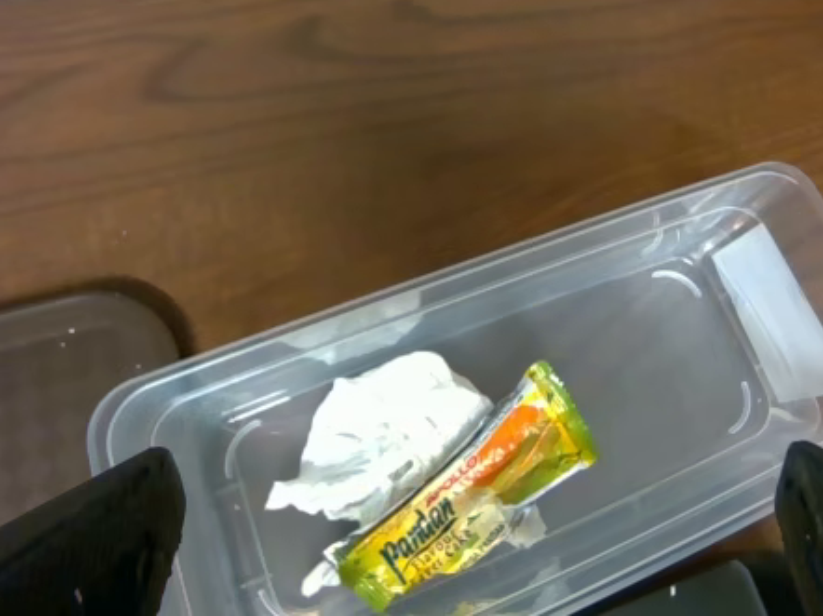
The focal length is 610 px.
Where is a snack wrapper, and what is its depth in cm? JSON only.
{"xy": [529, 449], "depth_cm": 28.1}
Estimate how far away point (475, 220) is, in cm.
36.1
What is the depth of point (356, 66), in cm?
38.5
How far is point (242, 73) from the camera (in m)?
0.38
